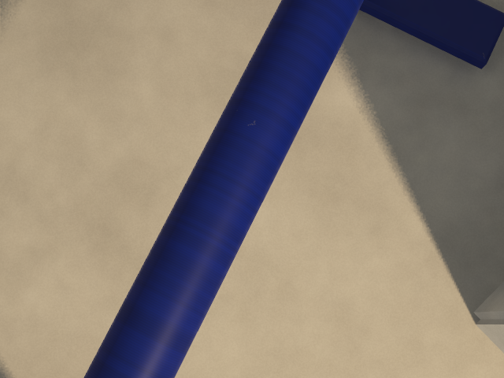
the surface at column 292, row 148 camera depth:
395 mm
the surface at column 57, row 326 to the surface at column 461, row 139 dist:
225 mm
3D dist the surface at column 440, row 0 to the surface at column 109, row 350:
281 mm
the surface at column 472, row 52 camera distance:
397 mm
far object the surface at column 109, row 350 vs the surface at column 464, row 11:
the surface at column 464, row 11
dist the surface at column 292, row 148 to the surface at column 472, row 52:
105 mm
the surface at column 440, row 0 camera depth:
400 mm
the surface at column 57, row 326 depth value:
374 mm
